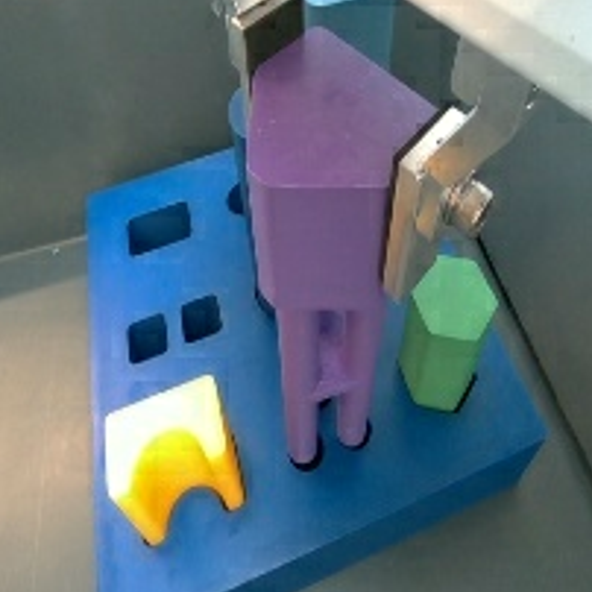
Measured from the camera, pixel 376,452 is 24 centimetres away.
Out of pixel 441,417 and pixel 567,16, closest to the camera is pixel 567,16.
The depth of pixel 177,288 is 30 centimetres.
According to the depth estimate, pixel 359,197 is 12 centimetres from the camera.
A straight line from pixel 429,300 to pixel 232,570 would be 13 centimetres long.
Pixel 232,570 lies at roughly 22 centimetres from the camera.
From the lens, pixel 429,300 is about 22 centimetres away.
